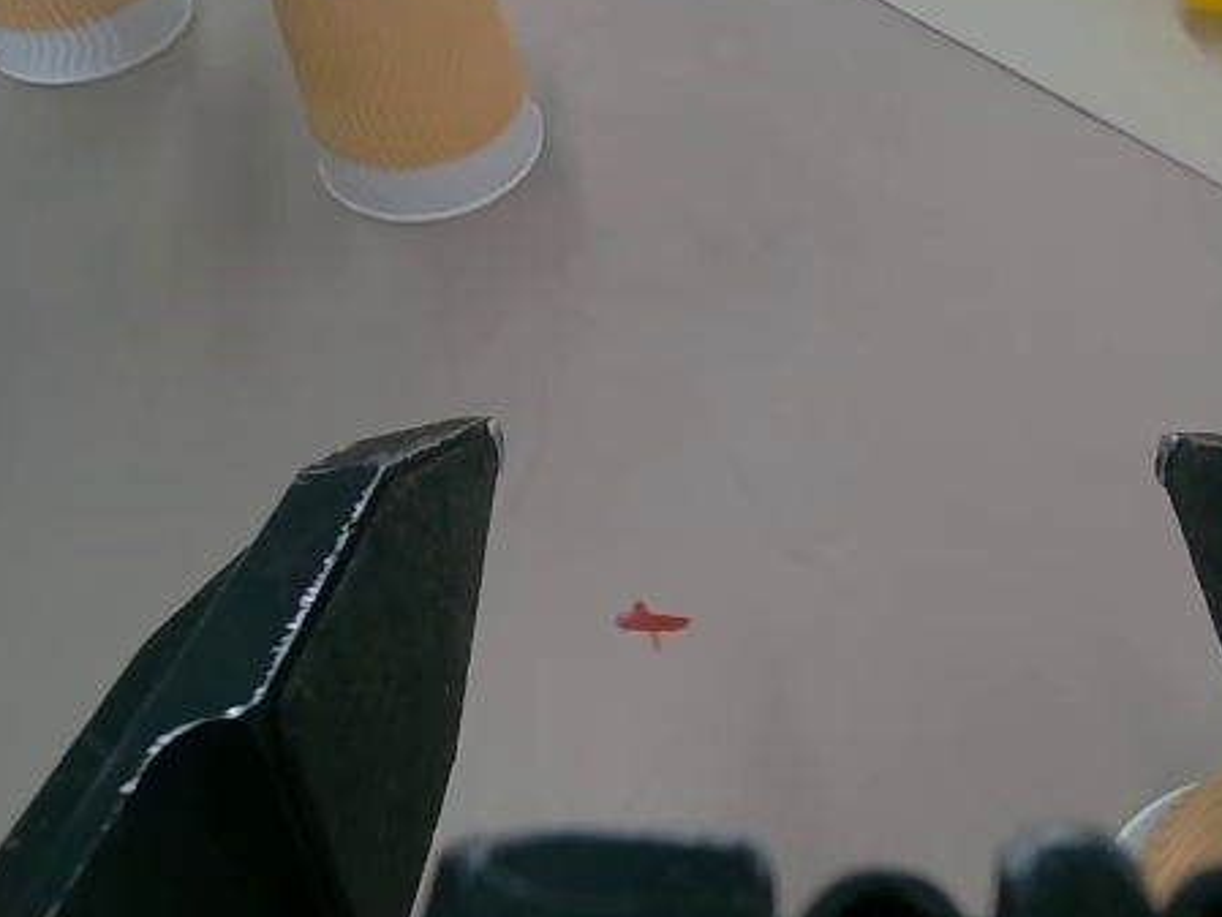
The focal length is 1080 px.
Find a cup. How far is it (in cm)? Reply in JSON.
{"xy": [428, 131], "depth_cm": 31.2}
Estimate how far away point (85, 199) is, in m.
0.341
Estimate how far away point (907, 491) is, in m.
0.274
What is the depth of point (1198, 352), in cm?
30.0
